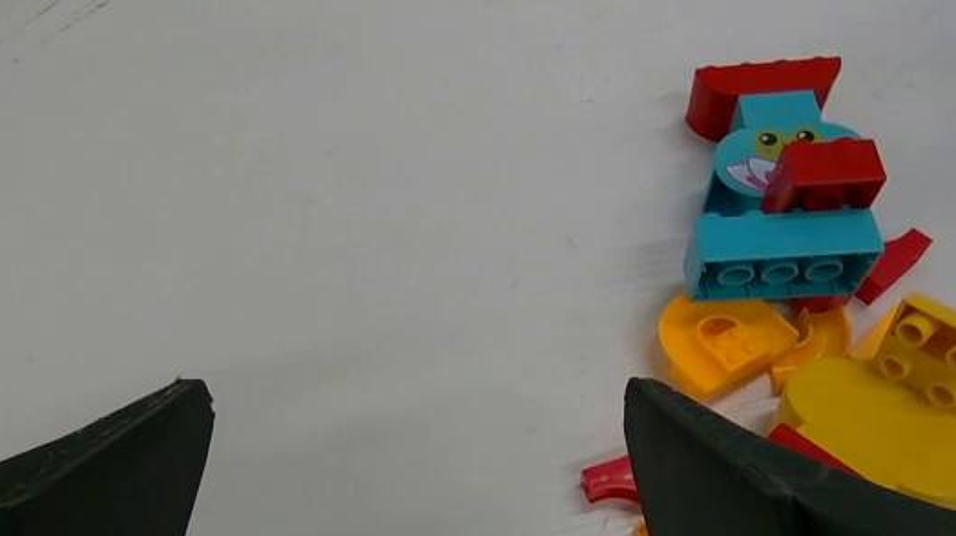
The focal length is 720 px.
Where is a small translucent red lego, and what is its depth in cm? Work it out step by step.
Location: (905, 250)
Opposite edges: (857, 296), (921, 232)
Apparent span = √((921 − 857)² + (296 − 232)²) = 91 px
Real span ≈ 3.6 cm
Depth = focal length × real span / apparent span = 720 × 3.6 / 91 = 28.5 cm
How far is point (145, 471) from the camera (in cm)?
12.0
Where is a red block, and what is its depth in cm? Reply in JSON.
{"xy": [716, 92], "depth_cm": 32.0}
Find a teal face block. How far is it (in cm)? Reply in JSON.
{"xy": [748, 256], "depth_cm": 25.7}
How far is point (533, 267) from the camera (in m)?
0.324
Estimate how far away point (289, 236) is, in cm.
35.4
